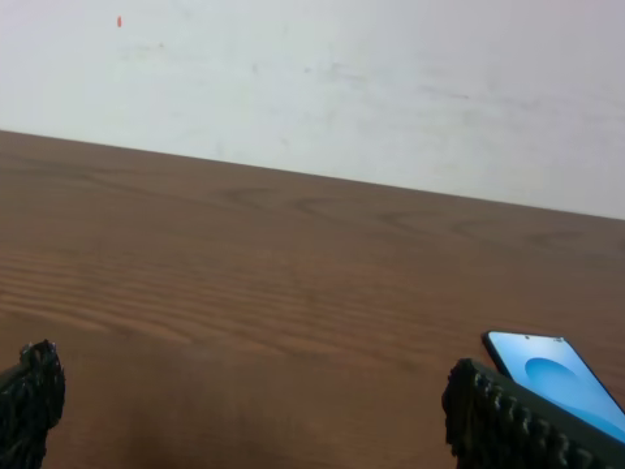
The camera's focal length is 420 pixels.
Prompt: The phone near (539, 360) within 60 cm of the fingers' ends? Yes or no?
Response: Yes.

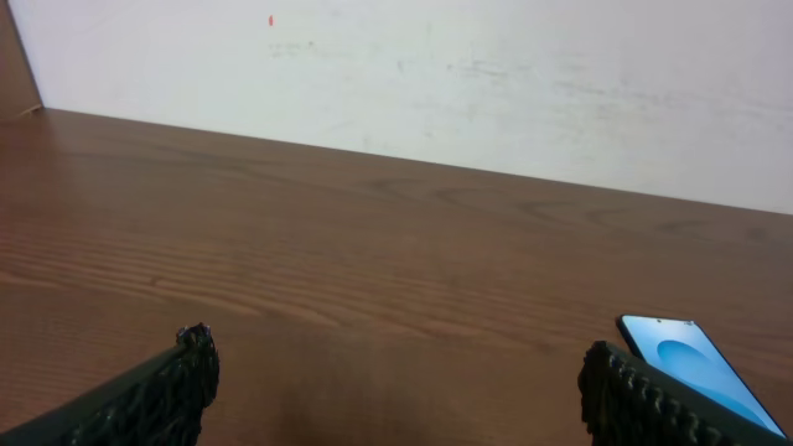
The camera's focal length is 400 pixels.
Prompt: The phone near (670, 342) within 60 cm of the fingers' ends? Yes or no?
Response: Yes.

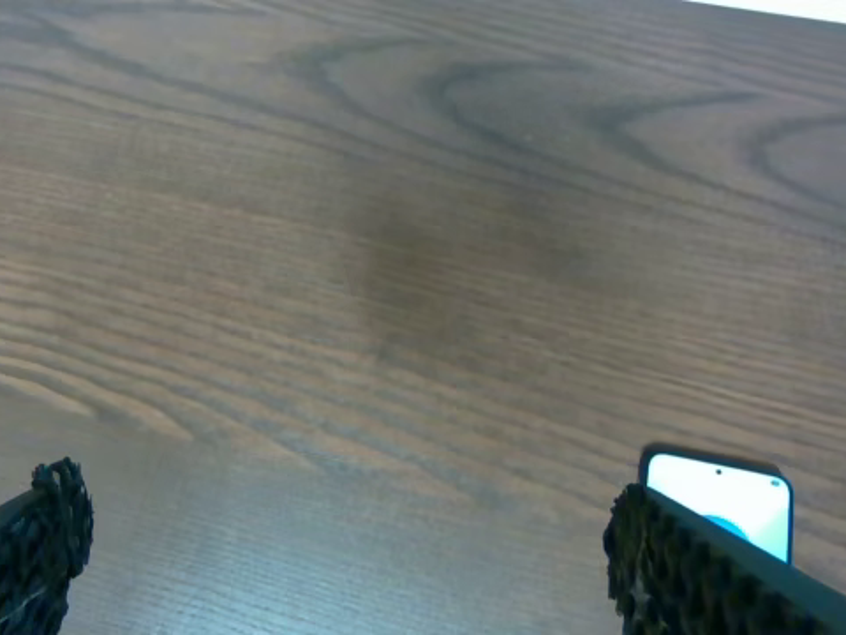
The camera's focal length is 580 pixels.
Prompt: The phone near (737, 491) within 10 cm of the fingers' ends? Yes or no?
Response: No.

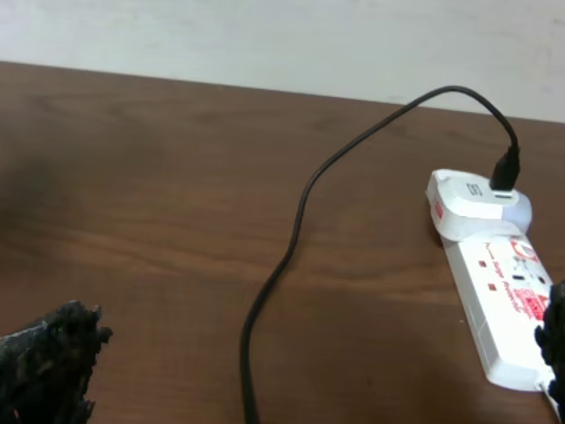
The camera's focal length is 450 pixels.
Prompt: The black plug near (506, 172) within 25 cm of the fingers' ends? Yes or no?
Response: No.

